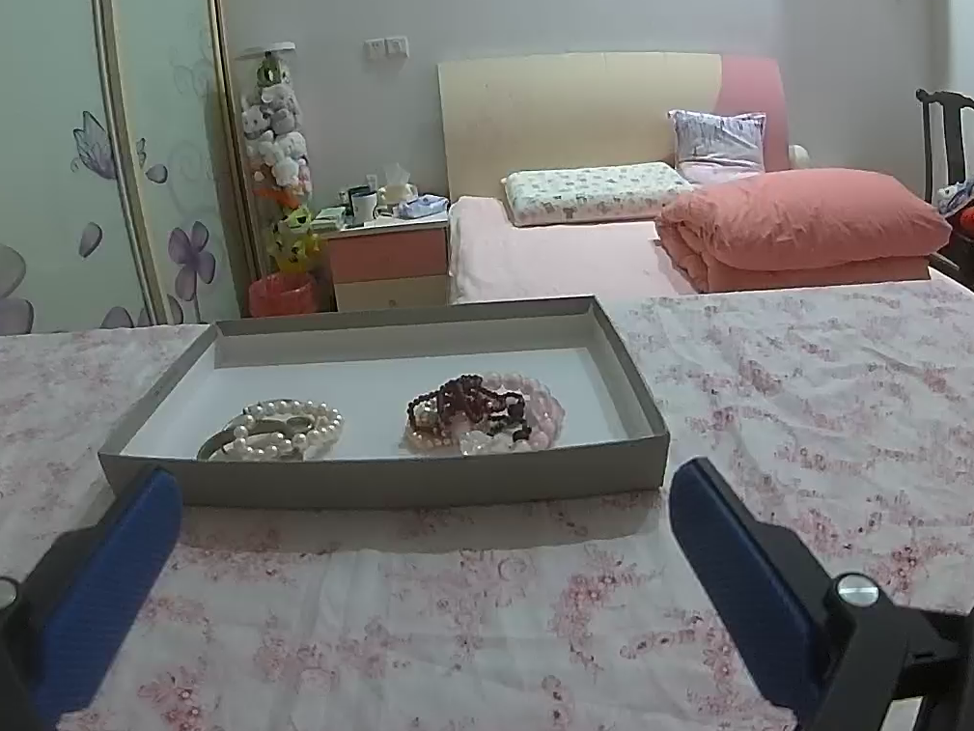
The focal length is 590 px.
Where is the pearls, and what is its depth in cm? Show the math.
Location: (283, 429)
Endpoints: (229, 430), (342, 430)
Apparent span = 342 - 229 = 113 px
Physical span ~ 7.2 cm
Distance = focal length * physical span / apparent span = 590 * 7.2 / 113 = 37.6 cm
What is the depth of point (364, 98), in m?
2.30
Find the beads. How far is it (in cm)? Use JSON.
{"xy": [484, 415], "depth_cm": 36.0}
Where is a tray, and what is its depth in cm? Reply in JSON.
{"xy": [390, 489], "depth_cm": 29.6}
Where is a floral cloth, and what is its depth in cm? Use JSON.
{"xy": [430, 688], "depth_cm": 19.6}
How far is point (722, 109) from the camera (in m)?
2.15
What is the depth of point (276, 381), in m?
0.46
